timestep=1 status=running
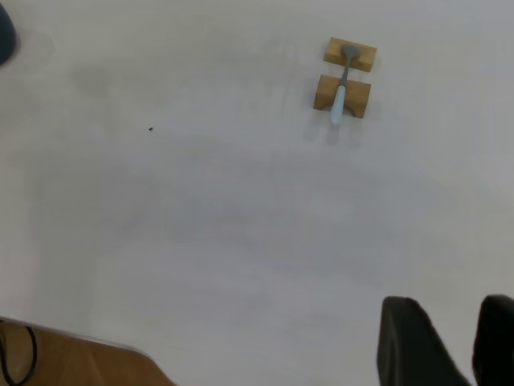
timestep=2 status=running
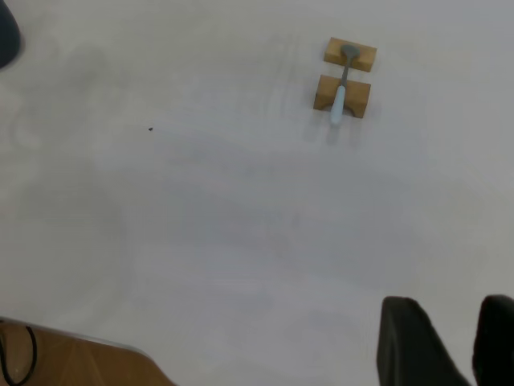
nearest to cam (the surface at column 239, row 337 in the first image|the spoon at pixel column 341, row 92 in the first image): surface at column 239, row 337 in the first image
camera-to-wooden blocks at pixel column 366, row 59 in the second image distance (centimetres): 60
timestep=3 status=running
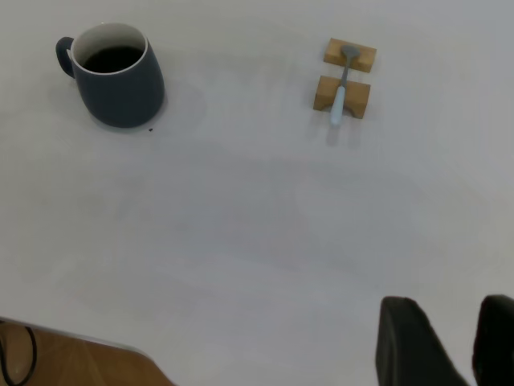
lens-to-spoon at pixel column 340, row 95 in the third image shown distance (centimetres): 55
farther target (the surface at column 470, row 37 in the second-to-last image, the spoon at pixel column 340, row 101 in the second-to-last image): surface at column 470, row 37 in the second-to-last image
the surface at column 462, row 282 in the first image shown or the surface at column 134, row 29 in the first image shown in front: surface at column 462, row 282 in the first image shown
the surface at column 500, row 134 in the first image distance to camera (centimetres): 57
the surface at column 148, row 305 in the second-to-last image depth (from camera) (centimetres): 47
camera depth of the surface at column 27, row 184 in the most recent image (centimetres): 52
